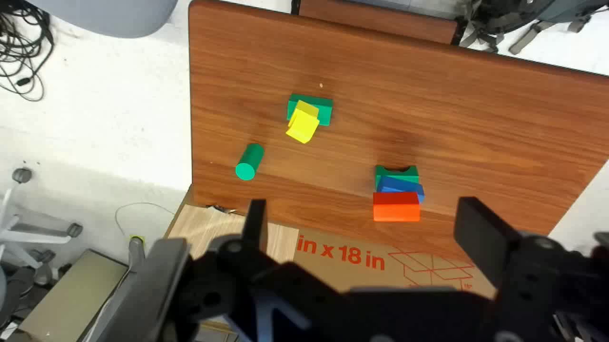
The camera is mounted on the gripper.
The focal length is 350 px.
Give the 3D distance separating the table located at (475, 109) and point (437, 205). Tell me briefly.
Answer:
That's roughly 0.165 m.
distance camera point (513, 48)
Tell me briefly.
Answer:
Point (513, 48) sits about 1.015 m away.
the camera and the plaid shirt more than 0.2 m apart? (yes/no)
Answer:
I don't see any plaid shirt in this image.
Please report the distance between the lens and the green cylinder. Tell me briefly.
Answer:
I'd estimate 0.497 m.
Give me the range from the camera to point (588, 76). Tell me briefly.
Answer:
The depth is 0.436 m.
